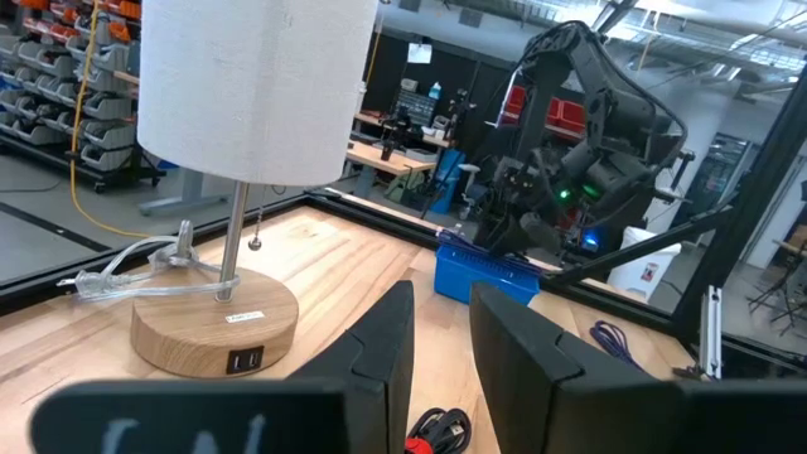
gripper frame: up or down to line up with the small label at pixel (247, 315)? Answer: Down.
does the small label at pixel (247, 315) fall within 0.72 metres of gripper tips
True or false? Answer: True.
